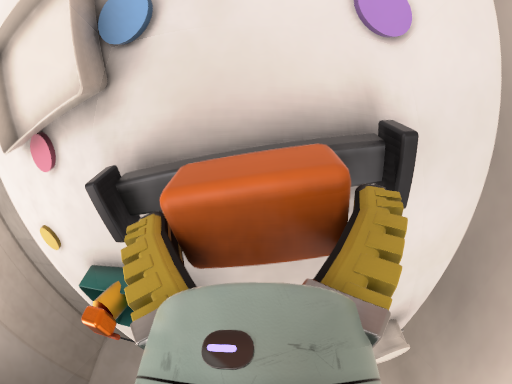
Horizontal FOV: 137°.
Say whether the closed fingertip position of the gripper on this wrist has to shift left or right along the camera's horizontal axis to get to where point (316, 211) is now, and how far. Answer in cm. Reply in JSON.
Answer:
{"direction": "right", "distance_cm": 2.4}

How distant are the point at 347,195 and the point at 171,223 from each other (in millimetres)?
84

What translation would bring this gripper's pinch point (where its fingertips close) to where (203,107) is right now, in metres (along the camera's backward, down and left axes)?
(-0.034, -0.082, 0.042)

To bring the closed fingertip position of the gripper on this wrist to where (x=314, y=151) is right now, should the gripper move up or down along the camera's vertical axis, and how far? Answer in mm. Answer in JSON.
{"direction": "up", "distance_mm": 37}

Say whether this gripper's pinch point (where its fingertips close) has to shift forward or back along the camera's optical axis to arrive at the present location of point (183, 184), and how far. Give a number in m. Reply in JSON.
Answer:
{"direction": "back", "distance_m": 0.022}

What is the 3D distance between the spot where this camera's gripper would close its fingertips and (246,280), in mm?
168

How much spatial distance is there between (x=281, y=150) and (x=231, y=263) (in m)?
0.07

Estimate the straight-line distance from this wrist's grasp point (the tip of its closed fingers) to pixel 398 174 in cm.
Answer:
9.6

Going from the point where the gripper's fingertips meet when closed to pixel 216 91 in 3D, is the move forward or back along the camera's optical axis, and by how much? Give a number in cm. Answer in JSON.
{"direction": "forward", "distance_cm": 2.8}

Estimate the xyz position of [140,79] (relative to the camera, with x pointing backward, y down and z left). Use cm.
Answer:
(-13.7, -9.0, 9.3)

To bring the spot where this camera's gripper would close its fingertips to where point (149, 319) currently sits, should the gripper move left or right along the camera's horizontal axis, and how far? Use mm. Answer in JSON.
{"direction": "left", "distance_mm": 35}

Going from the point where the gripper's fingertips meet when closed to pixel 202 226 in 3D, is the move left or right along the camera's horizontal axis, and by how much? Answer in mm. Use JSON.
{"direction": "left", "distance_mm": 27}

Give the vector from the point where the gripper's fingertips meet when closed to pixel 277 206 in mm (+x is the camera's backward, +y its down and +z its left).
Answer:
(27, -11, -7)

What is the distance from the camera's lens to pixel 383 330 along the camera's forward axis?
39 mm

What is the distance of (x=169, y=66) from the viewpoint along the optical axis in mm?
134

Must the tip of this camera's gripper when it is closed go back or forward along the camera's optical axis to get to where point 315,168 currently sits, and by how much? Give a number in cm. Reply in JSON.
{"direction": "back", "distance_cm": 3.0}

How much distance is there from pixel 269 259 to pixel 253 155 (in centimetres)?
5.5

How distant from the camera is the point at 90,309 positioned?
170 millimetres

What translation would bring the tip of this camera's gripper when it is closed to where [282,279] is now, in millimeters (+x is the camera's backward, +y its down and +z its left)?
(-135, 93, -31)

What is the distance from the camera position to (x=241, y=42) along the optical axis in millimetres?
126
